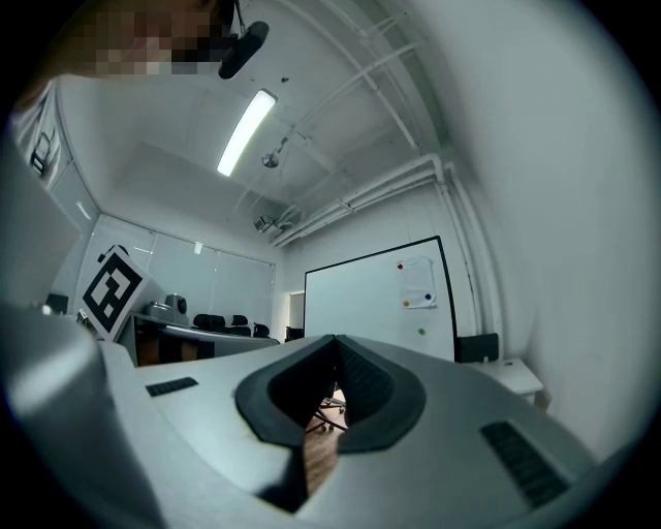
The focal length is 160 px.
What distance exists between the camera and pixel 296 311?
10.017 feet

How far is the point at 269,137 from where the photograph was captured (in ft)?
6.177

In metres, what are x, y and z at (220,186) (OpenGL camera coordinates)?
(-2.385, 1.587, -2.702)

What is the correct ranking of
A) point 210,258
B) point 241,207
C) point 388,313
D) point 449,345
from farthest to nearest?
point 241,207 → point 210,258 → point 388,313 → point 449,345

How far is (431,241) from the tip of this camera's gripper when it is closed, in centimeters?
94.5

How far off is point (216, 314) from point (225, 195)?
237.3 centimetres

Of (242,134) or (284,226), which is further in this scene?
(284,226)

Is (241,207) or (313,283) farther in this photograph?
(241,207)

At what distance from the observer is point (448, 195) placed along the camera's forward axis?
1.467m

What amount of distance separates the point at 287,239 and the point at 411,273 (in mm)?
2801

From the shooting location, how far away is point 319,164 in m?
2.457

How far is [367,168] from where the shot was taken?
229.8 centimetres

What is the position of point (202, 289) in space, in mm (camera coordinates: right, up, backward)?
(-2215, -481, -2187)

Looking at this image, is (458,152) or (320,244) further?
(320,244)

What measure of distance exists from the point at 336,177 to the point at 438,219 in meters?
1.847

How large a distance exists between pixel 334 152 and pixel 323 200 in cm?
103.0

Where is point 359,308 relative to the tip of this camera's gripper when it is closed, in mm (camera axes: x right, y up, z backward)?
(188, -267, -928)

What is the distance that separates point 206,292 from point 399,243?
3.107 metres

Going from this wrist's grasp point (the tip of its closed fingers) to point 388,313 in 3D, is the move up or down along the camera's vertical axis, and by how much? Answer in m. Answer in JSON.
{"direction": "down", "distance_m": 0.263}

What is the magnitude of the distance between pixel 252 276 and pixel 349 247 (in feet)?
6.680

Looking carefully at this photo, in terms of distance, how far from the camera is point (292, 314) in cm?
312.4

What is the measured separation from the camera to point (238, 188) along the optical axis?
9.830ft

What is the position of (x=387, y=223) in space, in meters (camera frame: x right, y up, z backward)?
(0.742, 0.517, -2.039)

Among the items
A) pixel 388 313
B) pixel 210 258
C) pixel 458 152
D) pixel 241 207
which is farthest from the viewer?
pixel 241 207

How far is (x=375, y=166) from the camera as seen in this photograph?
219.7 centimetres

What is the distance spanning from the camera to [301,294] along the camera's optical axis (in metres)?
3.084

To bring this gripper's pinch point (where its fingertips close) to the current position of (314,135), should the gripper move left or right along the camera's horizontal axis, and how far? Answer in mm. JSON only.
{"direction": "left", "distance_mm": 270}
